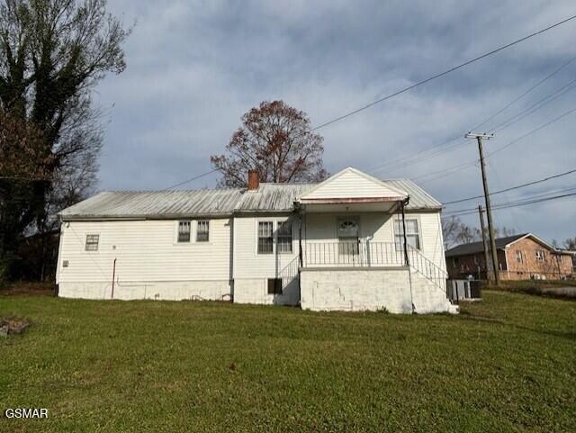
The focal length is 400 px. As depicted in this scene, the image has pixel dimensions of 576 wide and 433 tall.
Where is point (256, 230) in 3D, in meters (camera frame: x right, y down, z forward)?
(-1.27, 0.57, 15.88)

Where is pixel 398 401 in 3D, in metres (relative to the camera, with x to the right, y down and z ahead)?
(1.41, 2.35, 5.11)

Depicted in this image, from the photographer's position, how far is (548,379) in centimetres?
595

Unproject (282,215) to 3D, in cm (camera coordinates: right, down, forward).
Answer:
(-23, -4, 1593)

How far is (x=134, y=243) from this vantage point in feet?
54.2

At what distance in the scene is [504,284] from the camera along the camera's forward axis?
23.3 meters

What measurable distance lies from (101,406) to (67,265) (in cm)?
1318

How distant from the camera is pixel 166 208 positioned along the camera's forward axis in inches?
679

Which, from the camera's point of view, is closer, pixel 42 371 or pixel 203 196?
pixel 42 371

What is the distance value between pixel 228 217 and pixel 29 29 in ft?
47.5

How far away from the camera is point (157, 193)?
65.4ft

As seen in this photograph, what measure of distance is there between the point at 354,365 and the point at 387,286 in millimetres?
6904

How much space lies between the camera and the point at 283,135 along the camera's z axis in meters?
28.9

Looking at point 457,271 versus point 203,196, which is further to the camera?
point 457,271

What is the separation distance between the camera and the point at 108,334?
8.87 m

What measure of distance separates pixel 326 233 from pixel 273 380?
10.0 metres

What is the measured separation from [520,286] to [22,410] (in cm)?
2256

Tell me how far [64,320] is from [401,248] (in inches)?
450

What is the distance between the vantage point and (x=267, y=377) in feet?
19.9

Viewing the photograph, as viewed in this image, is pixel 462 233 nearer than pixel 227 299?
No

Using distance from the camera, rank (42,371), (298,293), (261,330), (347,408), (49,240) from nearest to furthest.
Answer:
(347,408) < (42,371) < (261,330) < (298,293) < (49,240)

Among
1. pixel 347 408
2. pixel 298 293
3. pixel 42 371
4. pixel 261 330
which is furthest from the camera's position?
pixel 298 293

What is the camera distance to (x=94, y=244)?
1664cm
